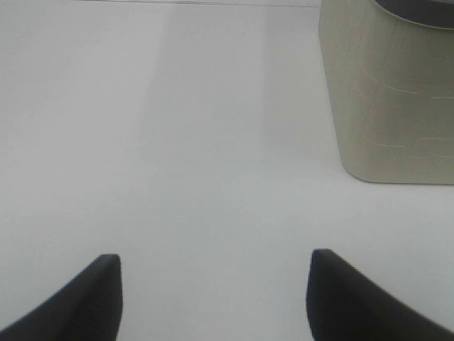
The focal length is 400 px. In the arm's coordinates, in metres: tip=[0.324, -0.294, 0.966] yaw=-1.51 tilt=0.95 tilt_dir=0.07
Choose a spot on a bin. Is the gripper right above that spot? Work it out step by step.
Bin: at (394, 95)
Going straight down, the gripper lands: below the picture
Error right in the picture ≈ 0.152 m
Error up in the picture ≈ 0.194 m
Picture right, in the arm's axes = (cos(yaw), sin(yaw)) = (cos(-1.51), sin(-1.51)) = (0.061, -0.998)
Picture up, in the arm's axes = (-sin(yaw), cos(yaw)) = (0.998, 0.061)
Move = error right × picture right + error up × picture up = 0.152 × (0.061, -0.998) + 0.194 × (0.998, 0.061) = (0.203, -0.140) m
New position = tip + move = (0.324, -0.294) + (0.203, -0.140) = (0.527, -0.434) m
Length of the move = √(0.203² + (-0.140)²) = 0.247 m
Lined up (within 0.02 m)? 0.247 ≥ 0.02, so no
